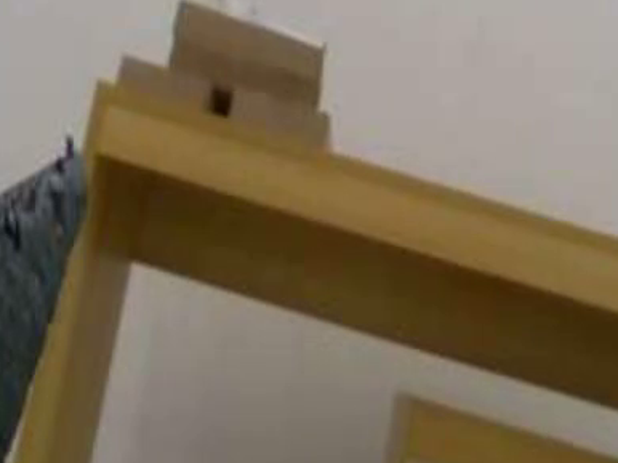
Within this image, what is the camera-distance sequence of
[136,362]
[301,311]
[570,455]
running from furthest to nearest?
[136,362], [301,311], [570,455]

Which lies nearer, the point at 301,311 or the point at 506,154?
the point at 301,311

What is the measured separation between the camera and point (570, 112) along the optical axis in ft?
6.742

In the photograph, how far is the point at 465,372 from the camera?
6.593ft

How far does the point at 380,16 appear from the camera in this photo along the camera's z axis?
2091 mm

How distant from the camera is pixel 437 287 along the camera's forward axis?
1713mm

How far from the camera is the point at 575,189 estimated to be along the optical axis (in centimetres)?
204.0

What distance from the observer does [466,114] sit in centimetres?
206.5

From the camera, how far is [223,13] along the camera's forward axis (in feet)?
4.907

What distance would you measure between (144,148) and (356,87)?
791 mm

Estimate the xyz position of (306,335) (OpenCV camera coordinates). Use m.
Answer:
(0.000, 0.199, 2.028)

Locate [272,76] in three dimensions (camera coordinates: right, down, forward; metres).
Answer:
(-0.066, -0.229, 1.508)

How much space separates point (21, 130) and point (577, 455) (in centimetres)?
152.2

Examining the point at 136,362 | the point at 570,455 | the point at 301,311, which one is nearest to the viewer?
the point at 570,455

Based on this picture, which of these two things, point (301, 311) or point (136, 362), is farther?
point (136, 362)

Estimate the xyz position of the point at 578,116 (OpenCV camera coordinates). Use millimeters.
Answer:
(734, -236, 2055)

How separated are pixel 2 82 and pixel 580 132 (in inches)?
61.58

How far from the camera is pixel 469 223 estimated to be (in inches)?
55.46

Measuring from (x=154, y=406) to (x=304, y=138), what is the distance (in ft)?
2.697

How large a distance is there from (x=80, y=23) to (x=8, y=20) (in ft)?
0.636

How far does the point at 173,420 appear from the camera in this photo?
2.017 meters

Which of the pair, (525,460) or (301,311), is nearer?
(525,460)

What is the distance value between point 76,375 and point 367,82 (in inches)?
37.74
